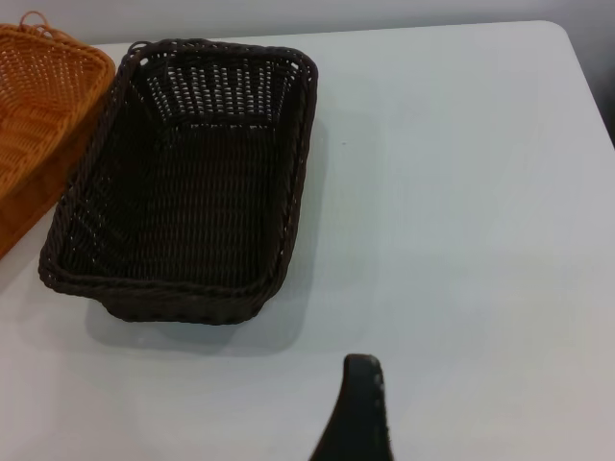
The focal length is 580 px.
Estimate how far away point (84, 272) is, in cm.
51.0
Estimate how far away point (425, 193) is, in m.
0.60
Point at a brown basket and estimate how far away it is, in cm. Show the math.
Position in the image: (174, 228)
Edge pixels: (80, 165), (300, 198)
Span in pixels = √((300 − 80)² + (198 − 165)²) = 222 px
Physical span ≈ 20.6 cm
Distance from the camera = focal length × physical span ÷ span in pixels = 580 × 20.6 ÷ 222 = 53.8 cm
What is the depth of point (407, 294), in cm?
53.2
